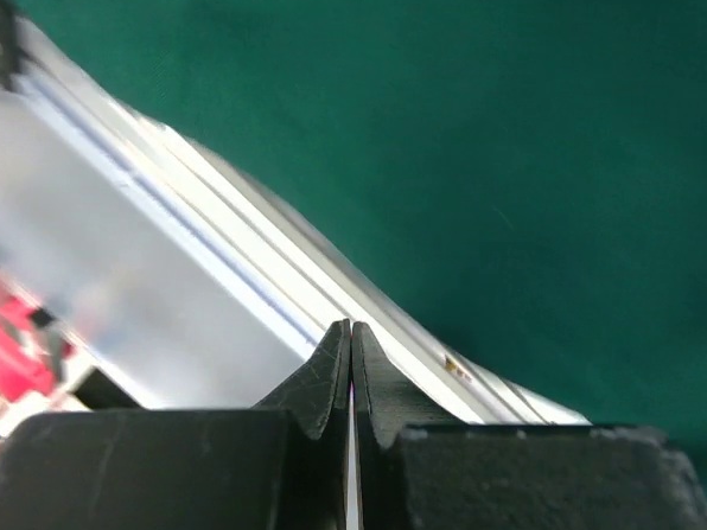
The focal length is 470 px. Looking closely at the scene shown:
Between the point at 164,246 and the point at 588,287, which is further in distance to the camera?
the point at 164,246

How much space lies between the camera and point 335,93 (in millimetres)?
180

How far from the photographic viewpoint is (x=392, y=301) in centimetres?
25.3

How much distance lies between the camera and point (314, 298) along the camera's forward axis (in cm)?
27.7

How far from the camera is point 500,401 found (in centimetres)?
25.3

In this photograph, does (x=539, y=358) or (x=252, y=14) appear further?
(x=539, y=358)

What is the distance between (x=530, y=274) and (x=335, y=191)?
0.302ft

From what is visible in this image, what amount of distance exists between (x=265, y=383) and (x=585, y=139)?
323mm

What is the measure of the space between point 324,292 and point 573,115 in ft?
0.54

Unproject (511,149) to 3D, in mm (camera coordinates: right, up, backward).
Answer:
(54, 39, -159)

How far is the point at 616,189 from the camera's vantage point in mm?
149

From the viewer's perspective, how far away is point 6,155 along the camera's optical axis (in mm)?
383

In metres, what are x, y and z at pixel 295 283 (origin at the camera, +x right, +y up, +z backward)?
(-0.034, -0.011, -0.279)

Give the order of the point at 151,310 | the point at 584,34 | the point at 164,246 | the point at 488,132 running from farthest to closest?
the point at 151,310
the point at 164,246
the point at 488,132
the point at 584,34

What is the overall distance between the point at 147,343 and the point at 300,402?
46.6 centimetres

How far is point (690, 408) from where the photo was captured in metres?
0.18

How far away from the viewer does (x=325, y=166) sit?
0.21 metres

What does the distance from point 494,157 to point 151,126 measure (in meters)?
0.19

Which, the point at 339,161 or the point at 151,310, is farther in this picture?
the point at 151,310

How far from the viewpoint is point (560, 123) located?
145mm

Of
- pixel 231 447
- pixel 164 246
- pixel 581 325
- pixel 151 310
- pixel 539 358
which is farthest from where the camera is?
pixel 151 310

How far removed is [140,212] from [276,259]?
0.388 feet

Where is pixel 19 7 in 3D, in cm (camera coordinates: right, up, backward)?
(-17.6, 13.5, -24.7)
